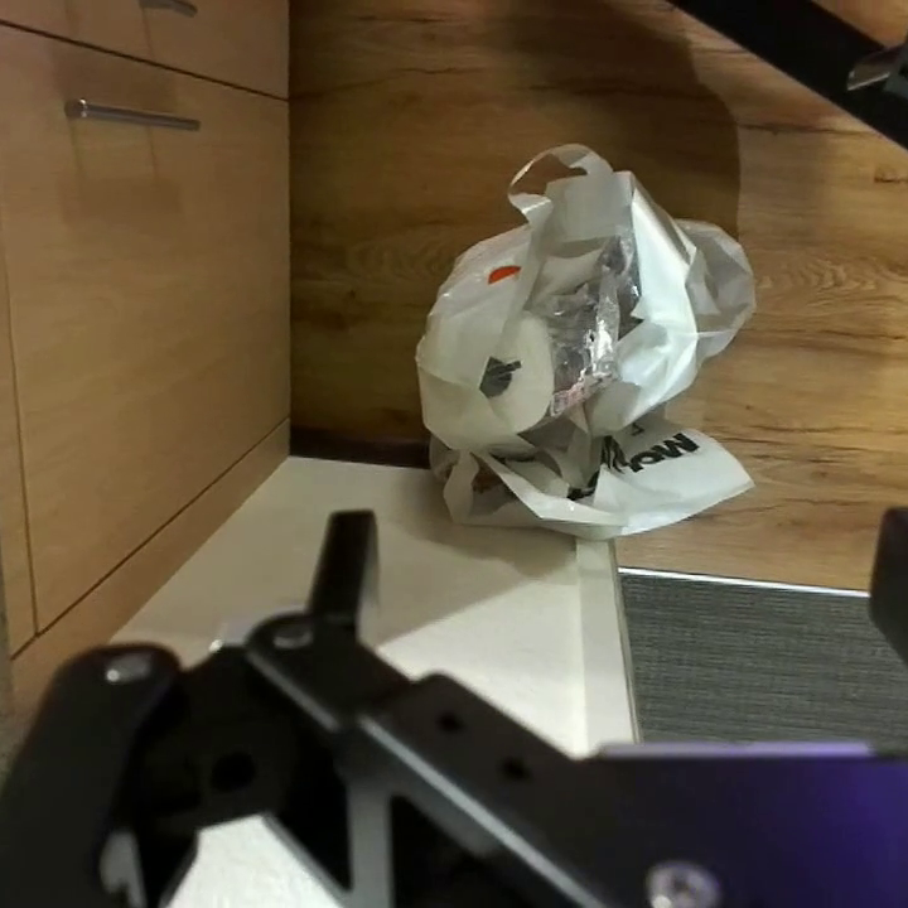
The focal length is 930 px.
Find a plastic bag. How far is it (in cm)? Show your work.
Position in the image: (597, 300)
Edge pixels: (423, 338), (726, 344)
Apparent size = √((726 − 423)² + (344 − 338)²) = 303 px
Actual size ≈ 37.6 cm
Depth = focal length × actual size / apparent size = 930 × 37.6 / 303 = 115.4 cm
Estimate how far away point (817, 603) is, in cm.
155.5
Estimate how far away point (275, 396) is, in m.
1.388
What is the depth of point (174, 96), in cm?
89.0
